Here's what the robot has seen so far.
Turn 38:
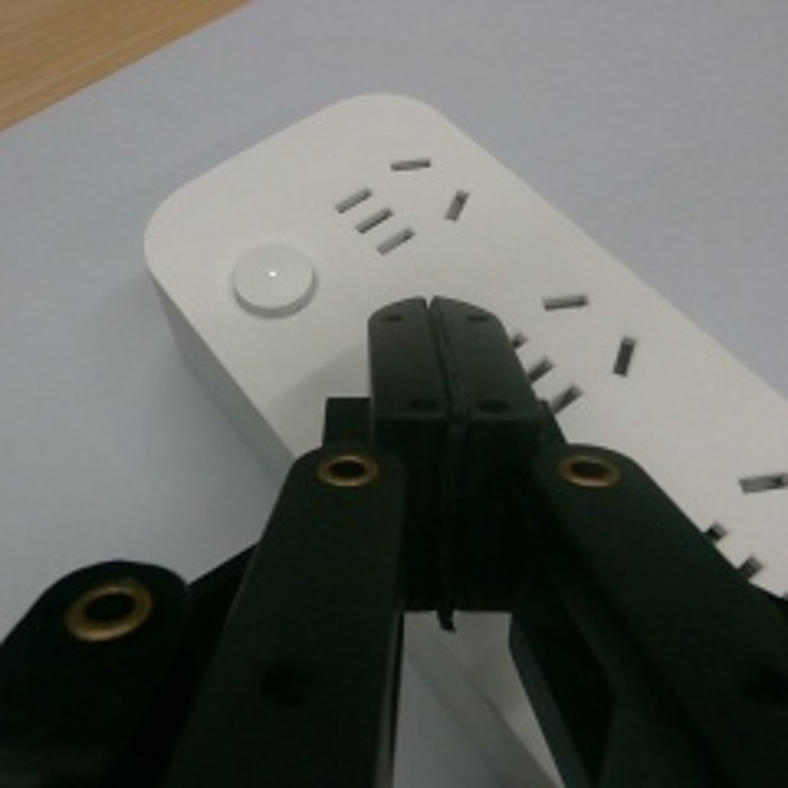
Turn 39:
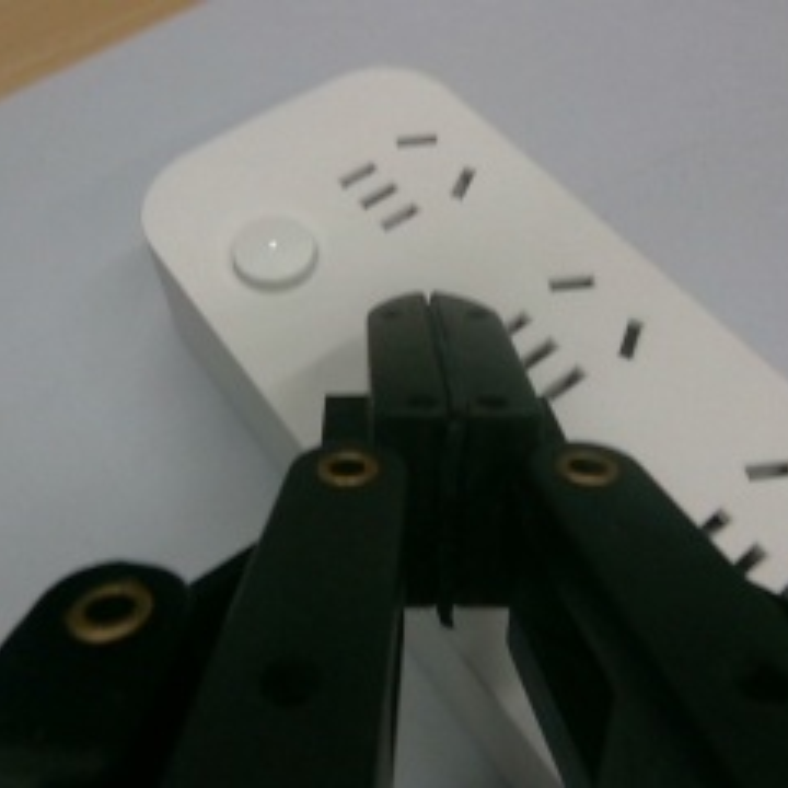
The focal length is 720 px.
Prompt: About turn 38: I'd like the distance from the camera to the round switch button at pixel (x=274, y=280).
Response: around 5in

